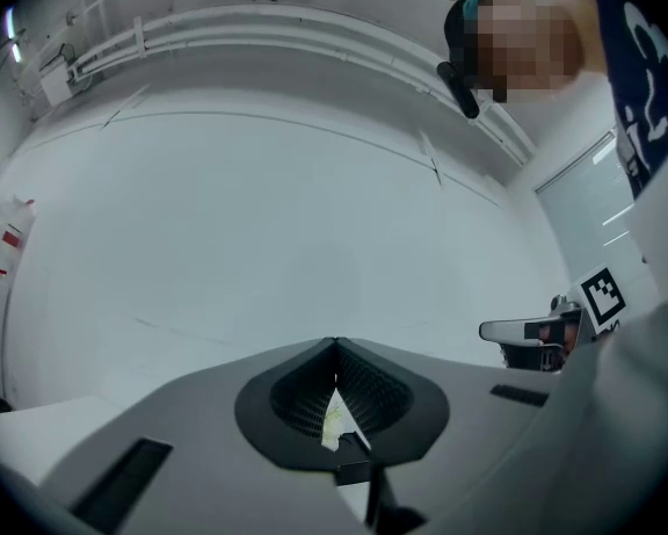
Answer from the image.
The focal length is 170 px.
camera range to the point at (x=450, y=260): 29.1 inches
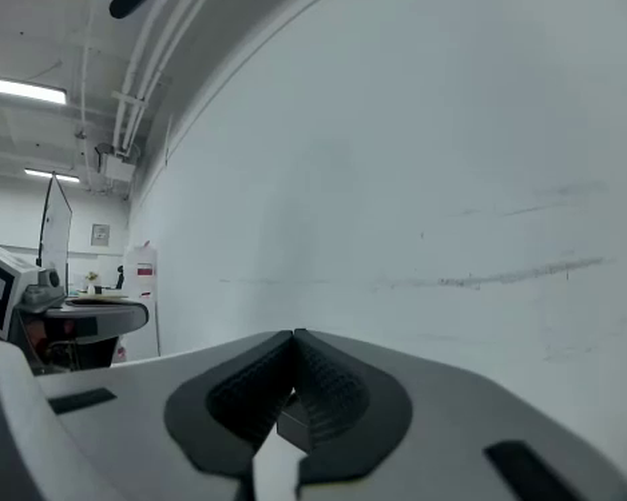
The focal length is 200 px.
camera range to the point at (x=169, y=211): 50.8 inches
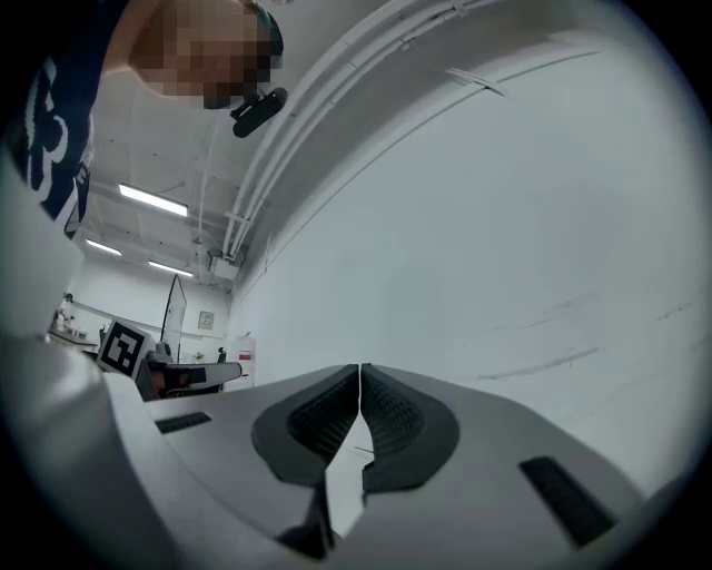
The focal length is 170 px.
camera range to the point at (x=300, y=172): 79.6 inches
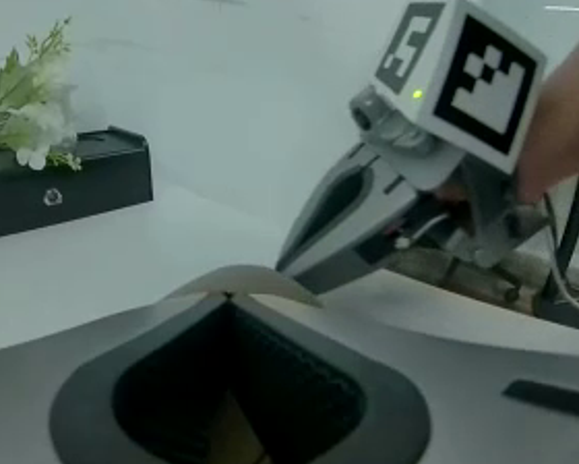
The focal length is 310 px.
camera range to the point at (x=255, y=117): 25.9 inches
